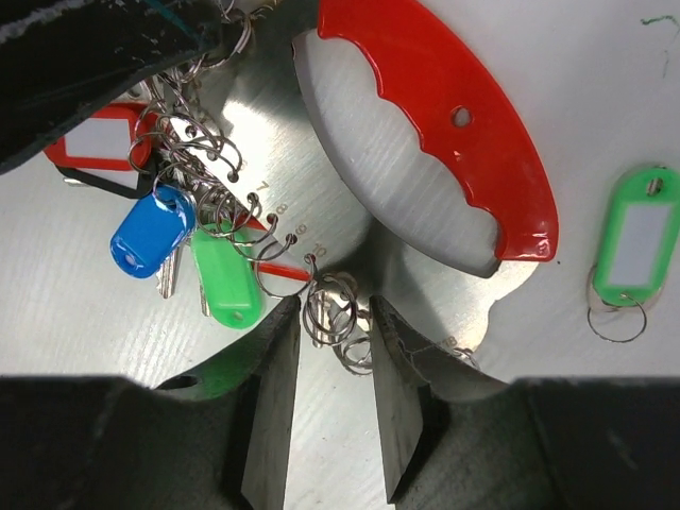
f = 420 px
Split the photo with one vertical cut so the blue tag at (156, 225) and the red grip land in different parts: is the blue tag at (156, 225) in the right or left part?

left

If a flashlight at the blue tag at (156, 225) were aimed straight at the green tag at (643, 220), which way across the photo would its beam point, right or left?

right

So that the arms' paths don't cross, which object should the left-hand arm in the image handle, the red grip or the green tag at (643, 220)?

the red grip

